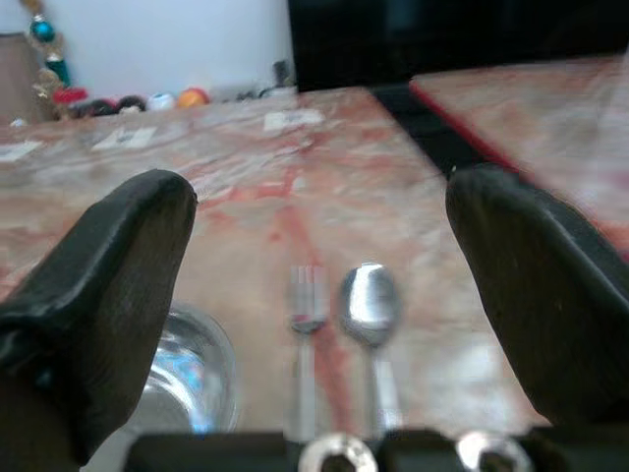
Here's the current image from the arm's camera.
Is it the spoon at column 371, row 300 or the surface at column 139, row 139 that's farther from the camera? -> the surface at column 139, row 139
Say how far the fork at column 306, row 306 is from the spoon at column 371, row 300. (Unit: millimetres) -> ~44 millimetres
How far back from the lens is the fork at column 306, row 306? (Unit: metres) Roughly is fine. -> ~0.25 metres
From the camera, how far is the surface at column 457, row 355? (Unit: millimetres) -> ~201 millimetres
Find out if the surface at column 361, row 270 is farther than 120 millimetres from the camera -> yes
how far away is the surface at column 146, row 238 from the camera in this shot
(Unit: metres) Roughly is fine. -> ~0.07 metres
